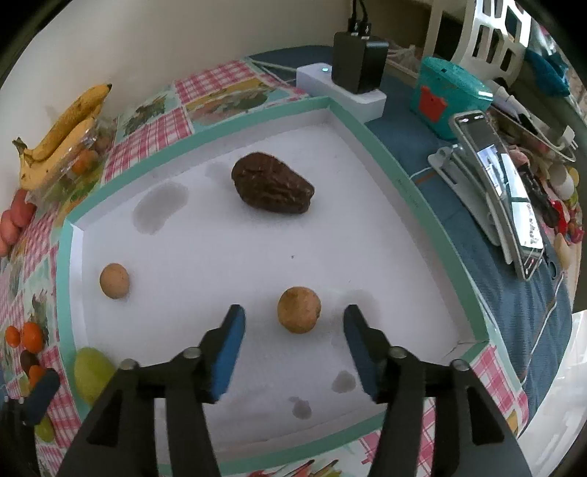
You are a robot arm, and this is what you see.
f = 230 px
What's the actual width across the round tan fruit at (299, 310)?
I'd estimate 22 mm.

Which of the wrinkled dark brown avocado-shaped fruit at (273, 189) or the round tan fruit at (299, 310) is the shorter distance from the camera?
That's the round tan fruit.

